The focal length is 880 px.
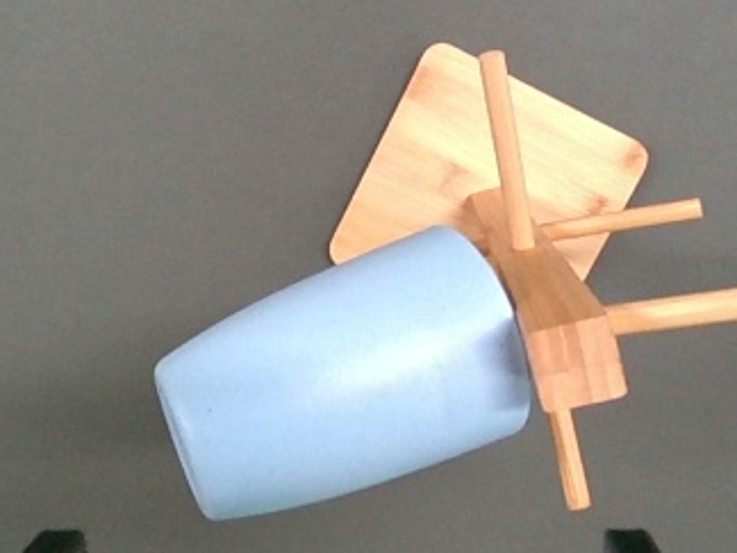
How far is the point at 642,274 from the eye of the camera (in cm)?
58.9

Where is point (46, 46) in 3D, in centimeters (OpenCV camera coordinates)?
(-21.3, -15.2, 58.0)

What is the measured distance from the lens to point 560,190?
568 mm

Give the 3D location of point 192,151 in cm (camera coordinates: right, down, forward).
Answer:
(-11.7, -8.4, 58.8)

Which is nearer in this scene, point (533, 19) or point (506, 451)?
point (533, 19)

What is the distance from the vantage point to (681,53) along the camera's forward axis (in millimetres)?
560

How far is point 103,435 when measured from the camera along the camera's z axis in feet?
2.06

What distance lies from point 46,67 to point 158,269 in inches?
6.01

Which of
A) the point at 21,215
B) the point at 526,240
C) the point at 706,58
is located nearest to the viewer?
the point at 526,240

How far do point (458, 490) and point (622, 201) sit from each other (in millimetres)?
231

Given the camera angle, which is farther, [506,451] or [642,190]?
[506,451]

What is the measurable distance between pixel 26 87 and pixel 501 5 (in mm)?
318

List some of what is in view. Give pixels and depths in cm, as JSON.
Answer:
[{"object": "cup", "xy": [346, 378], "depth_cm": 27.3}]

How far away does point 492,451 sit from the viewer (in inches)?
24.33

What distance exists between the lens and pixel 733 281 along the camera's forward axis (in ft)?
1.93

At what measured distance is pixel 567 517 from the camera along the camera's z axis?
2.050ft

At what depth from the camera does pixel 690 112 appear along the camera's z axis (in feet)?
1.86

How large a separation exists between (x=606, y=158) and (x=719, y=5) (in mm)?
121
